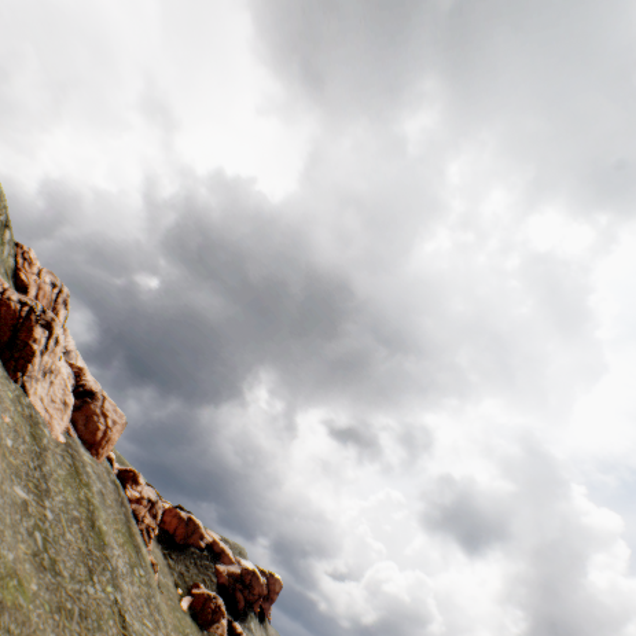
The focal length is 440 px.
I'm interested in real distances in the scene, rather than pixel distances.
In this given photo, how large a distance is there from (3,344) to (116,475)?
25.9 m

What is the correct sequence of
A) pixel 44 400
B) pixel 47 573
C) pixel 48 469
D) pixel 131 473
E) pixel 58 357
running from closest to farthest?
pixel 47 573 → pixel 48 469 → pixel 44 400 → pixel 58 357 → pixel 131 473

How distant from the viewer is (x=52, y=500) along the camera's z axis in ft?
127

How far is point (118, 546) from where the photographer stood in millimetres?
46193

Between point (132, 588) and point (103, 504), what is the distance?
9.02m

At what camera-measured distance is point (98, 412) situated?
185ft

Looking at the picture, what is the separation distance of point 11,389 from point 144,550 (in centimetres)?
2469

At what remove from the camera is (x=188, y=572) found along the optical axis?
221 feet

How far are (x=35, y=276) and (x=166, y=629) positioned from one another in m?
49.5

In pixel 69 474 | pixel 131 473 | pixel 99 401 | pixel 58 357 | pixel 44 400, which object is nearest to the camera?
pixel 69 474

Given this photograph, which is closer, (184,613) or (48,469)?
(48,469)

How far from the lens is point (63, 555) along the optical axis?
3586cm

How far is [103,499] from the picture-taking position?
4901cm

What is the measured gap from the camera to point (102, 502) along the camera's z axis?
4817cm

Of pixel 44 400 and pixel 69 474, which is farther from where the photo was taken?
pixel 44 400

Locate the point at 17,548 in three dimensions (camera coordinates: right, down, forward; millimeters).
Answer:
(-19223, 15069, 30391)

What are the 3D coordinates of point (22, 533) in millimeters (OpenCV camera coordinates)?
(-20200, 15083, 32522)

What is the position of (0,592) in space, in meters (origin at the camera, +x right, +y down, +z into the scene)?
(-17.58, 15.53, 26.37)

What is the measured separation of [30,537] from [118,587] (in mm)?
11587

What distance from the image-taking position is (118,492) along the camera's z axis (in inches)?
2162

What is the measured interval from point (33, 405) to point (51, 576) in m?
18.1

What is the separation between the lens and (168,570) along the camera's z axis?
208 ft

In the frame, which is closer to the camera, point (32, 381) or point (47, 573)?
point (47, 573)
